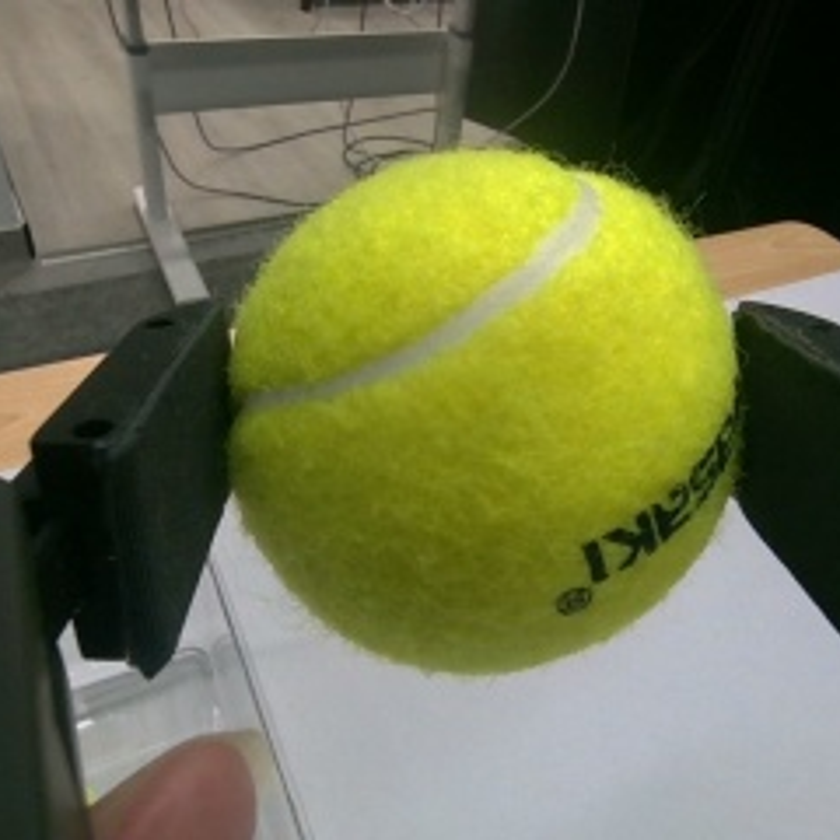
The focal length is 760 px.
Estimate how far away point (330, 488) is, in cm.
7.4
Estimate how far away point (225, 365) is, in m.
0.10
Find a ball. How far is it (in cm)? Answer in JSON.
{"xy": [481, 407], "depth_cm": 6.8}
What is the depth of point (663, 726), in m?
0.28
